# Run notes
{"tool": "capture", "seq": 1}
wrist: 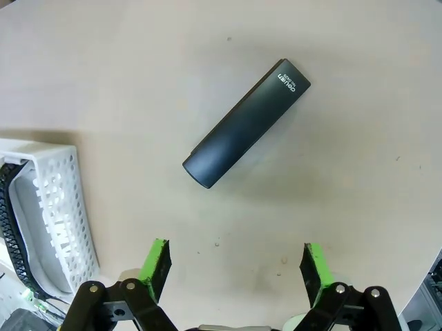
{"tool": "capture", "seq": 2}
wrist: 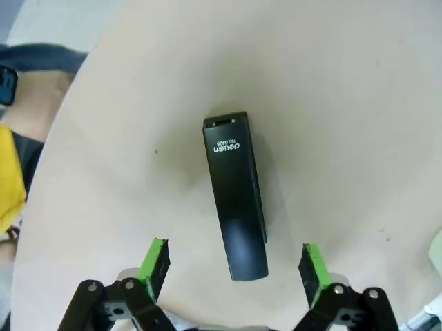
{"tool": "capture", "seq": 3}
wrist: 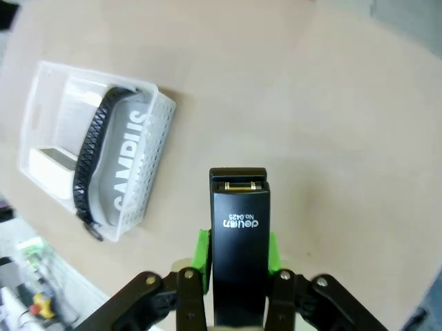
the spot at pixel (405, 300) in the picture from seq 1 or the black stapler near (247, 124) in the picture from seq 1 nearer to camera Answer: the black stapler near (247, 124) in the picture from seq 1
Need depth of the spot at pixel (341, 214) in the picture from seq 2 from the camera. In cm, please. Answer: approx. 19.5 cm
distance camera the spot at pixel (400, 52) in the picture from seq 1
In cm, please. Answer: approx. 15.8 cm
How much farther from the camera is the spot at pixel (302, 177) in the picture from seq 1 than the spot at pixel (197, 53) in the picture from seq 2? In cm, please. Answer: 5.5 cm
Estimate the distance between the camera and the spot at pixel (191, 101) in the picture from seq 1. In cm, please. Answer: approx. 22.5 cm
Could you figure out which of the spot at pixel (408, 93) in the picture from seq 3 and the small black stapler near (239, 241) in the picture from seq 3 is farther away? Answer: the spot at pixel (408, 93) in the picture from seq 3
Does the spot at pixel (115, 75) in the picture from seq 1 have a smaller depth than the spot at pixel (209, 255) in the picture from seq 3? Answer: no
